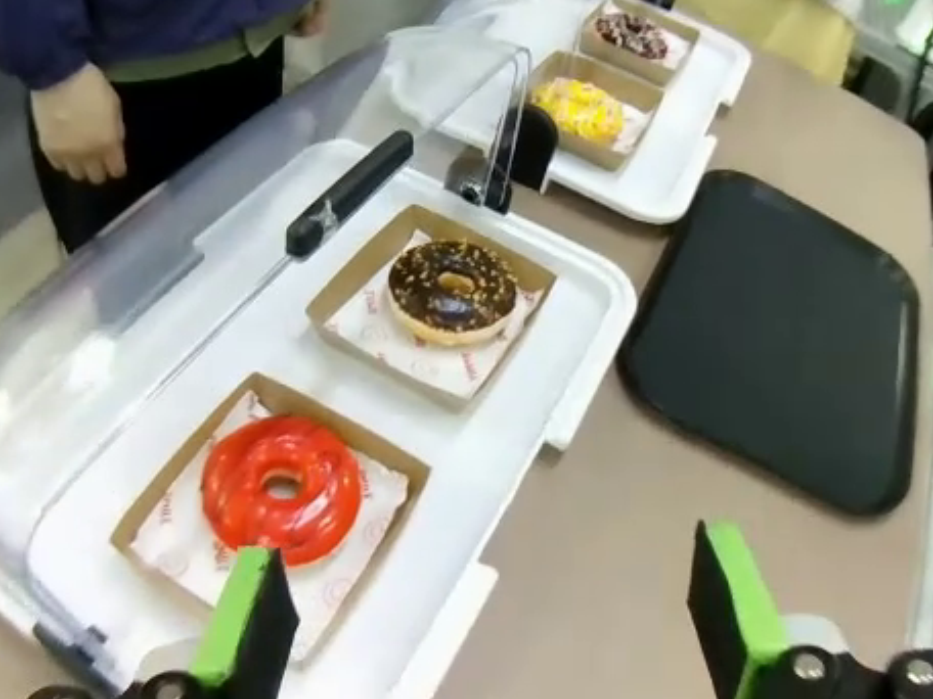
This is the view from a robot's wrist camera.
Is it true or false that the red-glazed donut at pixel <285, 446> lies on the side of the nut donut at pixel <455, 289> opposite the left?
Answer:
false
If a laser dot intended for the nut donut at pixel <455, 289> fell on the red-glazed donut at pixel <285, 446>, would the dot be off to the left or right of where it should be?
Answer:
left
